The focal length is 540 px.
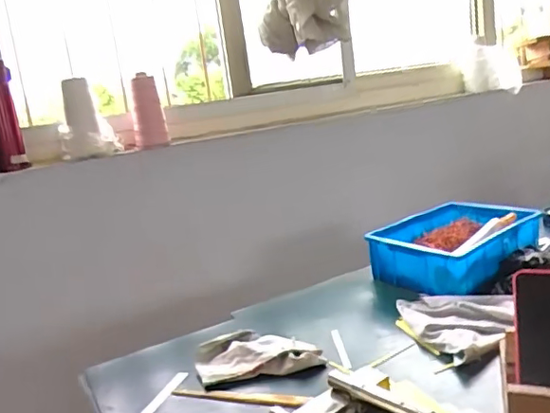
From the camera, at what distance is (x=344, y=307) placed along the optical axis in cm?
87.5

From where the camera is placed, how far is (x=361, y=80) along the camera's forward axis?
4.921 ft

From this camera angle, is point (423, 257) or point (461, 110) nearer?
point (423, 257)

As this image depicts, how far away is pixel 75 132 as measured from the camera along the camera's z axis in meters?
1.087

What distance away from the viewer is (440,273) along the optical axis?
873 millimetres

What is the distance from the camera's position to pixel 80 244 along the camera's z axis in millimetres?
1483

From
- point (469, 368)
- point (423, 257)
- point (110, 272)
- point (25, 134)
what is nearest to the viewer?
point (469, 368)

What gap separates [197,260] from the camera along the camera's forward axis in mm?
1443

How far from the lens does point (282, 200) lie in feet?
4.521

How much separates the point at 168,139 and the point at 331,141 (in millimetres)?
390

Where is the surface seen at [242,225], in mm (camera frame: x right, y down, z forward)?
(-84, 50, 1384)

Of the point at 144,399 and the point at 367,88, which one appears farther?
the point at 367,88

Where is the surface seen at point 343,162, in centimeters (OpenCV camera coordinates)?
(17.1, -11.0, 135.3)

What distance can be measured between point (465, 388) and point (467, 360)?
3.6 cm

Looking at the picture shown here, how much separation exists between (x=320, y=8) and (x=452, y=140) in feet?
1.725

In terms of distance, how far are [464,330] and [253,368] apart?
0.288 meters

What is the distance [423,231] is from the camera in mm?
1039

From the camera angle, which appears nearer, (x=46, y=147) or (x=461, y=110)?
(x=46, y=147)

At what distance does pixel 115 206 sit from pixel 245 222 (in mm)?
361

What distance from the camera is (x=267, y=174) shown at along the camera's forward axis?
4.333 ft

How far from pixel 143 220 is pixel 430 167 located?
0.765m

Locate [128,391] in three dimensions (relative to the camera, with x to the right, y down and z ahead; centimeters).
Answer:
(-20.0, 25.2, 73.2)

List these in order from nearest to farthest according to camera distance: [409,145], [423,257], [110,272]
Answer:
[423,257] < [409,145] < [110,272]
